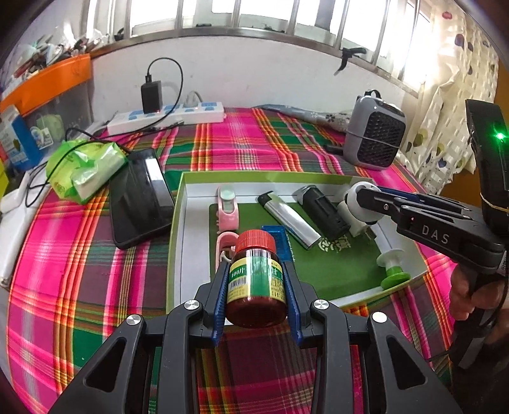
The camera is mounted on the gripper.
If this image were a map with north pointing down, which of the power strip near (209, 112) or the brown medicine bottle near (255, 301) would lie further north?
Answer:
the brown medicine bottle
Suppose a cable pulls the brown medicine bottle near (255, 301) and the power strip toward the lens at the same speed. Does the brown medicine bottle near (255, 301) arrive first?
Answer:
yes
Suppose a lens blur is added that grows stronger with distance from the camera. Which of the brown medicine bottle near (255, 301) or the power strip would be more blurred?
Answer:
the power strip
